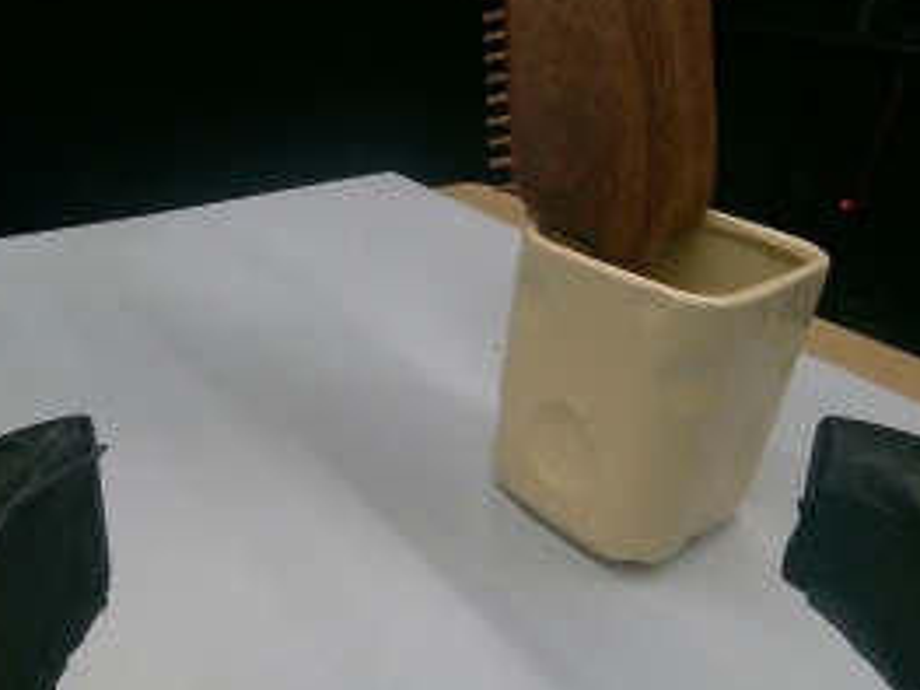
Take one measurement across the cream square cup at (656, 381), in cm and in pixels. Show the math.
True span ≈ 9.5 cm
Edges: (509, 333), (771, 420)
Apparent span = √((771 − 509)² + (420 − 333)²) = 276 px
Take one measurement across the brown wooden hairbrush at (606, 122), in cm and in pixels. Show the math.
True span ≈ 6.8 cm
Edges: (508, 127), (714, 117)
Apparent span = √((714 − 508)² + (127 − 117)²) = 206 px
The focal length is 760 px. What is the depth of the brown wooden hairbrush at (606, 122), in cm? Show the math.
Distance from the camera = focal length × true span / apparent span = 760 × 6.8 / 206 = 25.1 cm
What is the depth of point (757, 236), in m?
0.265
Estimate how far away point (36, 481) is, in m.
0.075
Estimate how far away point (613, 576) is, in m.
0.273
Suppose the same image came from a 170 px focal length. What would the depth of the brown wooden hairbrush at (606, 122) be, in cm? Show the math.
Distance from the camera = focal length × true span / apparent span = 170 × 6.8 / 206 = 5.6 cm
